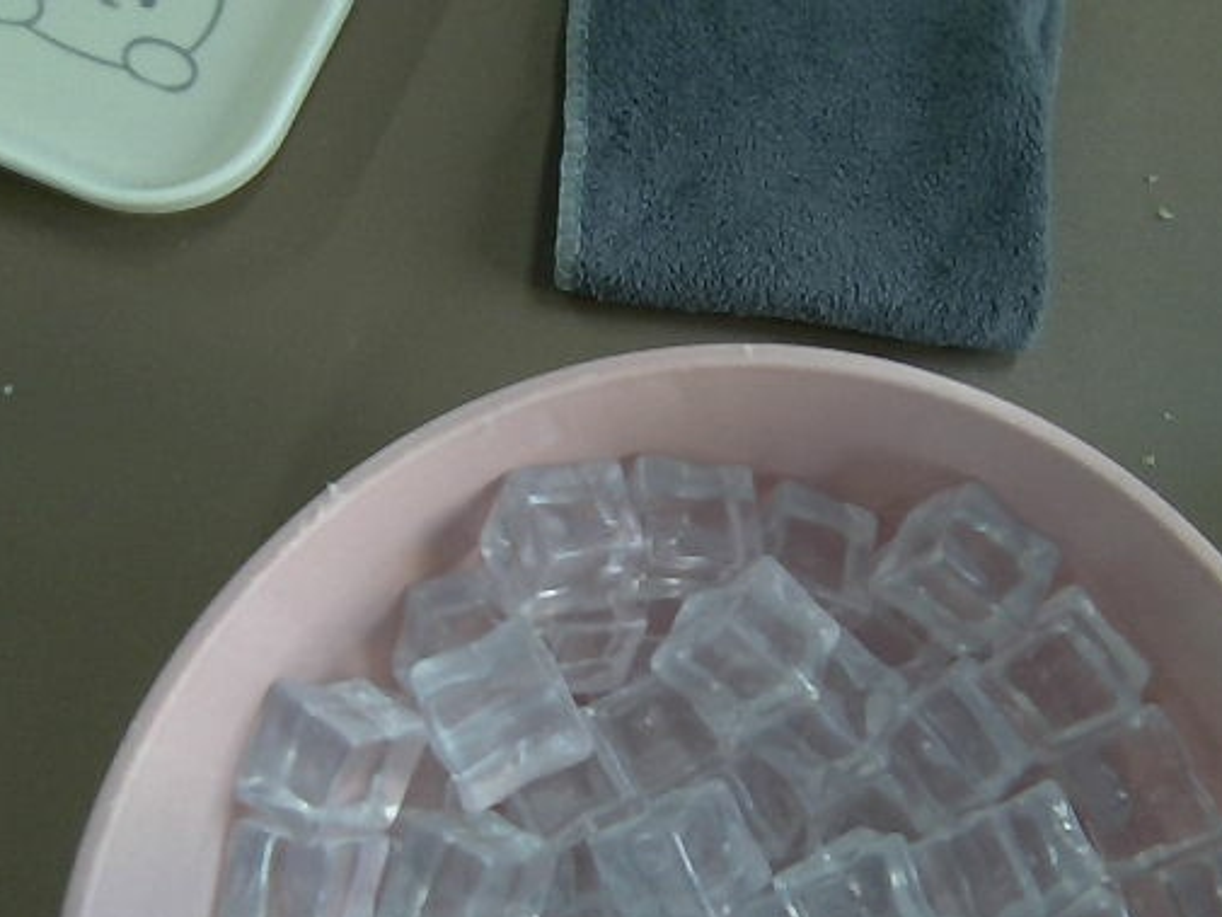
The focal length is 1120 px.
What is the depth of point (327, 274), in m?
0.274
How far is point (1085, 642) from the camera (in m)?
0.203
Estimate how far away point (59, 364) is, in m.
0.265
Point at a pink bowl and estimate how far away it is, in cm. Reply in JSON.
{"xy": [877, 429], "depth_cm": 20.1}
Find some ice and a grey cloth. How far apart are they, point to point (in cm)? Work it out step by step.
Ice: pixel (332, 751), depth ≈ 19.5 cm
Grey cloth: pixel (828, 163), depth ≈ 27.9 cm
Gap in the image plane ≈ 16.6 cm
Depth gap = 27.9 − 19.5 = 8.4 cm
Straight-line distance = √(gap in the image plane² + depth gap²) = √(16.6² + 8.4²) = 18.6 cm
